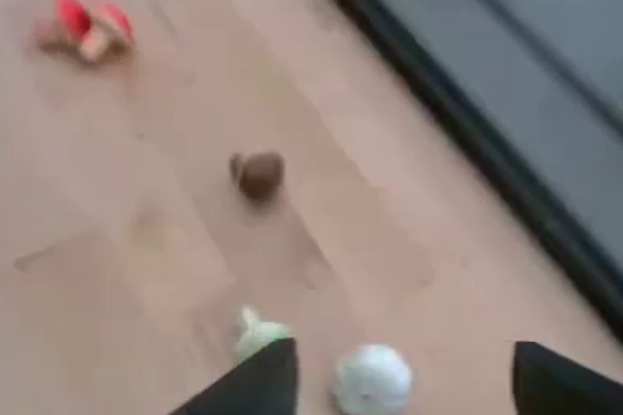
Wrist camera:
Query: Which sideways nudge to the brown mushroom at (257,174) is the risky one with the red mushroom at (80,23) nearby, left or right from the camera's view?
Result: left
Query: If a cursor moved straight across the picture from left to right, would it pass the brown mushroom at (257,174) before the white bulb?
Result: yes
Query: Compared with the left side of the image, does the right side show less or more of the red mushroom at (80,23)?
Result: less
